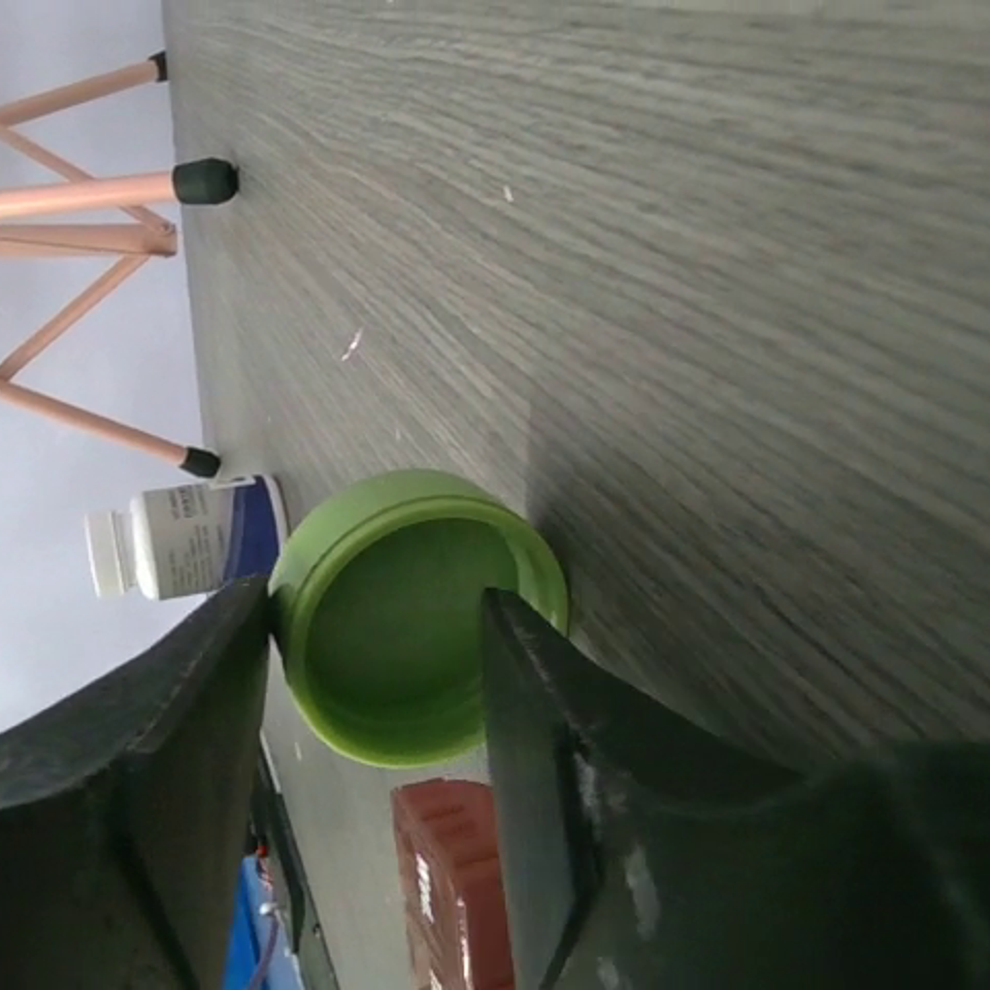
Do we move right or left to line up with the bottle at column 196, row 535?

left

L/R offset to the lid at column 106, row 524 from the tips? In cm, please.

12.1cm to the left

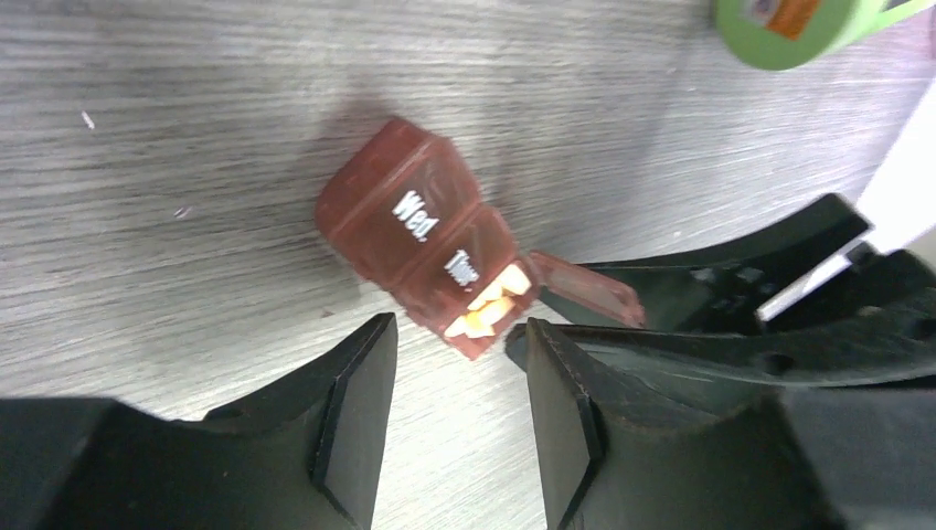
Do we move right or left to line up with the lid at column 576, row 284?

right

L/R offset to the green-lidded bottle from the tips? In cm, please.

12.0cm to the right

